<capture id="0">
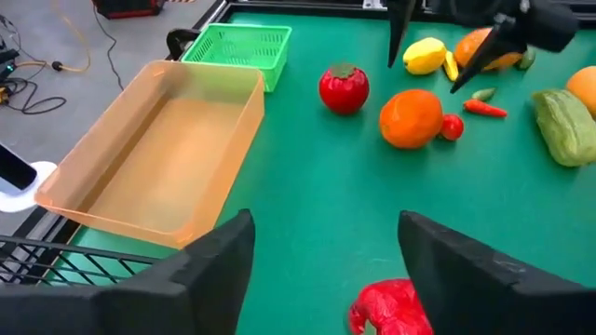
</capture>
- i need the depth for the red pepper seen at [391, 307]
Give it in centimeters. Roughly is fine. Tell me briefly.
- Looks like 23 cm.
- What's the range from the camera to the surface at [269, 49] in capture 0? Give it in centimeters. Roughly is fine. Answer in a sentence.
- It's about 52 cm away.
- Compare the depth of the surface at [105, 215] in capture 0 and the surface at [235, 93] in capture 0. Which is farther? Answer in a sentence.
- The surface at [235, 93] in capture 0 is farther.
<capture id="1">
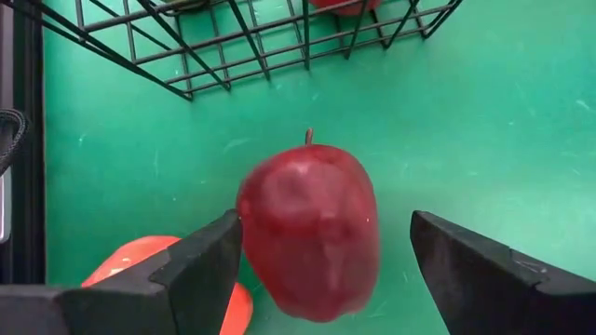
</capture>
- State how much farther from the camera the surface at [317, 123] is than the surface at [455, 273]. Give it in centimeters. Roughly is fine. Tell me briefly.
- 10 cm more distance.
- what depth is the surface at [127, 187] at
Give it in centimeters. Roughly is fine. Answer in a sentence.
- It's roughly 19 cm from the lens.
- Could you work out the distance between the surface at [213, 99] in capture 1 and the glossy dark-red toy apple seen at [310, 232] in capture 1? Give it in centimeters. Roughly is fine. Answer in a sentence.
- They're about 12 cm apart.
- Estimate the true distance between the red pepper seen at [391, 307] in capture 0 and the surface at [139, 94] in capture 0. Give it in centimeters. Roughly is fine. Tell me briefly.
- Best guess: 43 cm.
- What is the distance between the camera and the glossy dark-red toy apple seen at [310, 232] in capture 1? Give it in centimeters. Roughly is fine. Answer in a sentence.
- I'd say 11 cm.
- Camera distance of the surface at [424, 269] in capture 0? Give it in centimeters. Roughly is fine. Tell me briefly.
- Around 9 cm.
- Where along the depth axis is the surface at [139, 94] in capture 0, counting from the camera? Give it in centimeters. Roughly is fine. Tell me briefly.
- Somewhere near 44 cm.
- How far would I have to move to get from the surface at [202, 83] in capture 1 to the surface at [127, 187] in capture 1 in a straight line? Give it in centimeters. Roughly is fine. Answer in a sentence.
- That's roughly 8 cm.
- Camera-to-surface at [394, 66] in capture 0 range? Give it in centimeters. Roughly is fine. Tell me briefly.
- 50 cm or so.
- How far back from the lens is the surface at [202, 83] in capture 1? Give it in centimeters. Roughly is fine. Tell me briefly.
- Roughly 19 cm.
